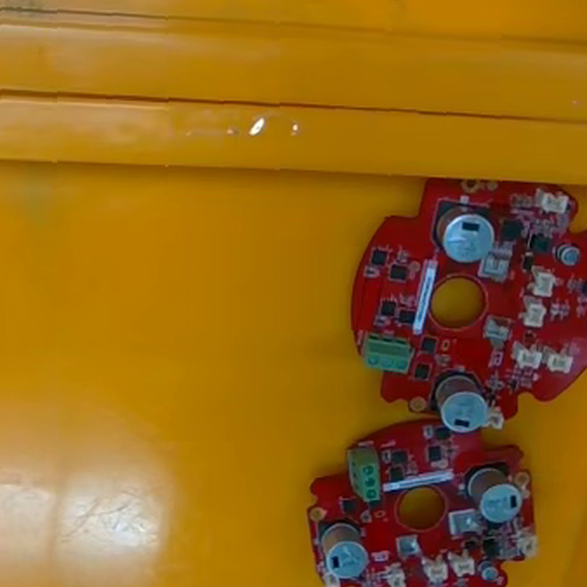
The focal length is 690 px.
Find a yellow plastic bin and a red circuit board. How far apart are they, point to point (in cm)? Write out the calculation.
Yellow plastic bin: pixel (113, 146), depth: about 16.5 cm
Red circuit board: pixel (461, 560), depth: about 27.9 cm
Offset in the image plane: about 18.7 cm
Depth offset = 27.9 - 16.5 = 11.4 cm
Distance = sqrt(offset in the image plane^2 + depth offset^2) = sqrt(18.7^2 + 11.4^2) = 21.9 cm
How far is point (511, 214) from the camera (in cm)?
23.2
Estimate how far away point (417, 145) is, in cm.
16.7
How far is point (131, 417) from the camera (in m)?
0.266
